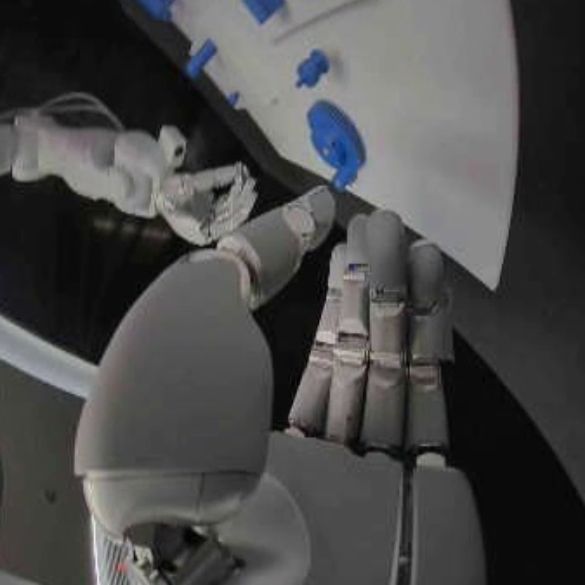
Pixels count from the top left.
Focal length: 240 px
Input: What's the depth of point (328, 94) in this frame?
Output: 14.8 cm, roughly.
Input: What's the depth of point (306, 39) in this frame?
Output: 11.4 cm, roughly.
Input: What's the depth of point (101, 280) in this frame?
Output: 109.8 cm, roughly.
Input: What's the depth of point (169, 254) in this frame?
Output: 119.6 cm, roughly.
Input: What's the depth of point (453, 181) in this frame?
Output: 11.3 cm, roughly.
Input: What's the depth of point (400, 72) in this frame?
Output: 8.9 cm, roughly.
